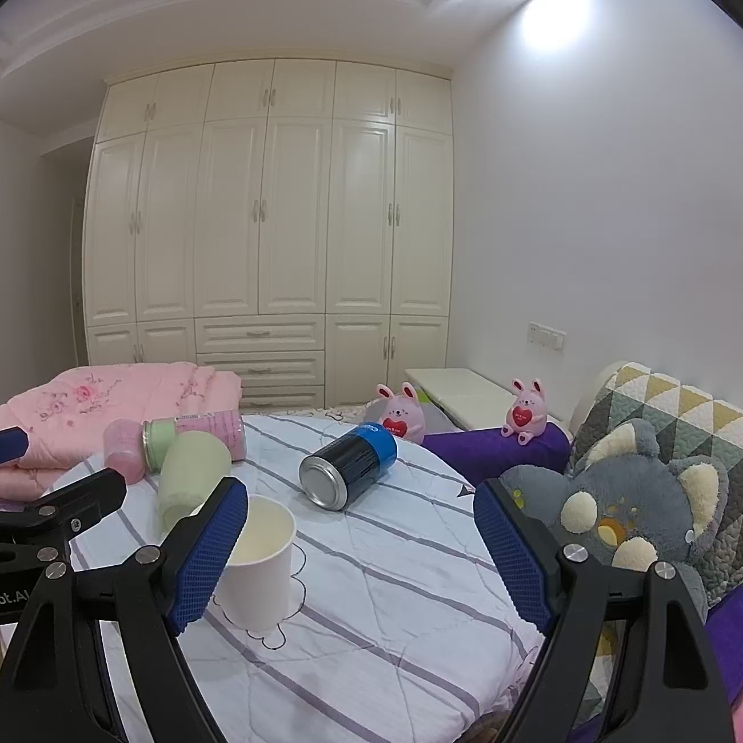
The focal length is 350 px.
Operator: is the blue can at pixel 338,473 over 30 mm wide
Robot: yes
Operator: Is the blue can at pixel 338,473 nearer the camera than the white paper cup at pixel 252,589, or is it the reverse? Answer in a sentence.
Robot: When the blue can at pixel 338,473 and the white paper cup at pixel 252,589 are compared by distance to the camera, the closer is the white paper cup.
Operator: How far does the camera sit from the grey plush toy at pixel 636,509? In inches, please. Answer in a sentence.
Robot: The grey plush toy at pixel 636,509 is at a depth of 19.1 in.
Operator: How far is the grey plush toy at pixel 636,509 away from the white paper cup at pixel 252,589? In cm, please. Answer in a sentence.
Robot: The distance from the grey plush toy at pixel 636,509 to the white paper cup at pixel 252,589 is 66.9 cm.
